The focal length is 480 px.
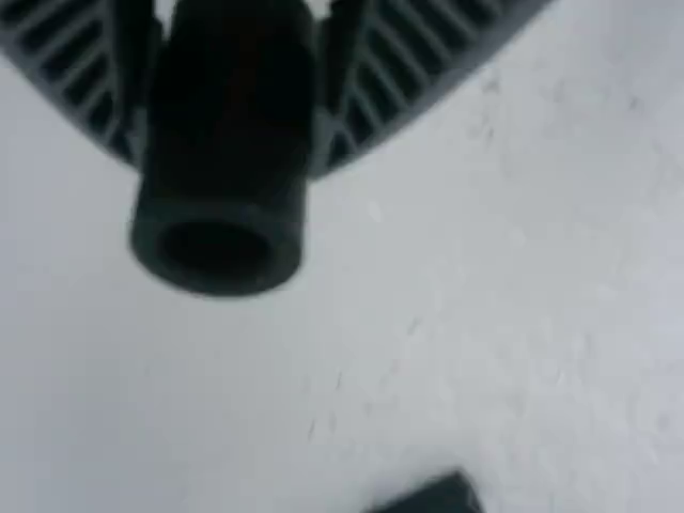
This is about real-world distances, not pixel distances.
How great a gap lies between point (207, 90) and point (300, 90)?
1.3 centimetres

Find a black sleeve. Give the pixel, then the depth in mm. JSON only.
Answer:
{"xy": [219, 182], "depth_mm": 61}

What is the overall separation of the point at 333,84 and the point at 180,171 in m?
0.023

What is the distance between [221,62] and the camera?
0.064 m

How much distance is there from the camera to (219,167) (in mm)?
61

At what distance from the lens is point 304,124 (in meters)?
0.068

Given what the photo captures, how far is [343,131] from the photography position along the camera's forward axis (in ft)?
0.226

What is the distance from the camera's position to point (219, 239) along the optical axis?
0.071m

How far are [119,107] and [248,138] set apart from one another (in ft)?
0.059

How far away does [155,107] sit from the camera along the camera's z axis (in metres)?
0.065

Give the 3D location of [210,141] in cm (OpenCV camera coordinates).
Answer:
(-1.9, -1.5, 6.2)

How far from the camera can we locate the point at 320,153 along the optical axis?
72 mm

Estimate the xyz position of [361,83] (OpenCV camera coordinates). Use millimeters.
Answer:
(1, -22, 62)

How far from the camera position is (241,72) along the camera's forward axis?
0.064m
